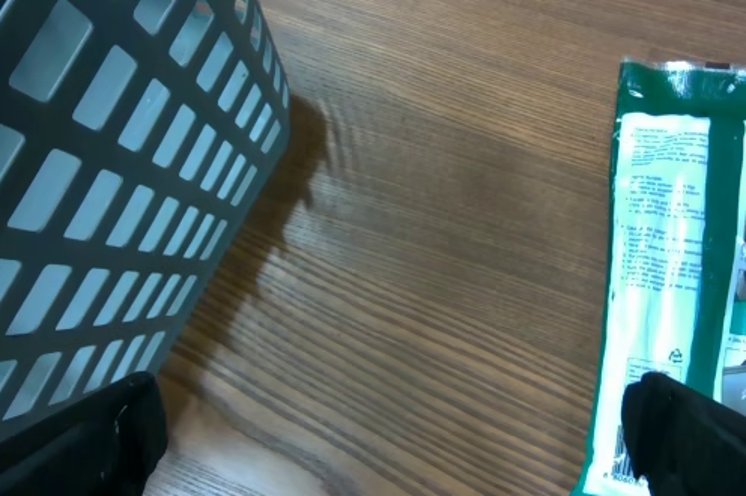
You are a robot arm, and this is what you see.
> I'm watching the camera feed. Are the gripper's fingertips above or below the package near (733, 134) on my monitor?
below
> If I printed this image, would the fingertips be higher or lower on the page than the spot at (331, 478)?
higher
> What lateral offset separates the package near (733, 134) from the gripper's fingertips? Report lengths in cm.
right 20.7 centimetres
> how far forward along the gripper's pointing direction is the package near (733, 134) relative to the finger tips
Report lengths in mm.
approx. 226 millimetres
